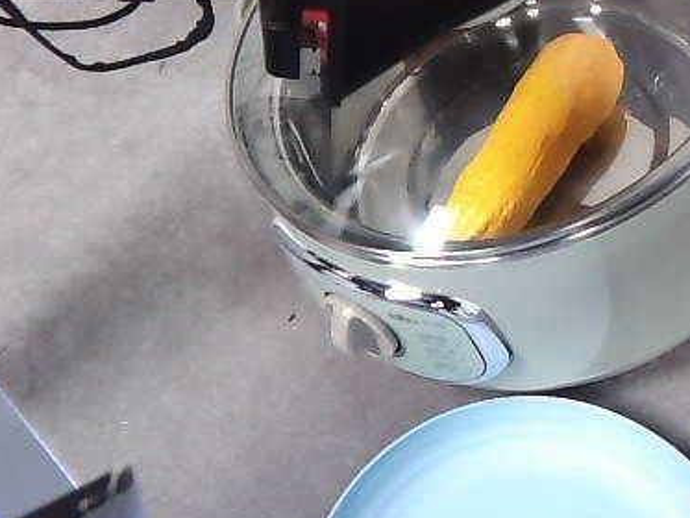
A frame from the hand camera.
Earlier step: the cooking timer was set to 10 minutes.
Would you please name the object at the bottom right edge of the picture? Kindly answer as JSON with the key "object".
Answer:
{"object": "light blue plate"}
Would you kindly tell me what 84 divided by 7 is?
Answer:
It is 12.
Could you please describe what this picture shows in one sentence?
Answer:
A long yellow-orange item that looks like corn lies in a pale green electric cooker on a grey surface, with a light blue plate in front and a dark gripper part reaching in from above.
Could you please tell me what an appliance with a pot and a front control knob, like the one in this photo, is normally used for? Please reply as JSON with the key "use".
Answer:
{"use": "cooking or heating food"}
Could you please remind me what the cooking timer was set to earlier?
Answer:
10 minutes
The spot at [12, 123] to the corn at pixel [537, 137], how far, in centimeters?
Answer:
47.0cm.
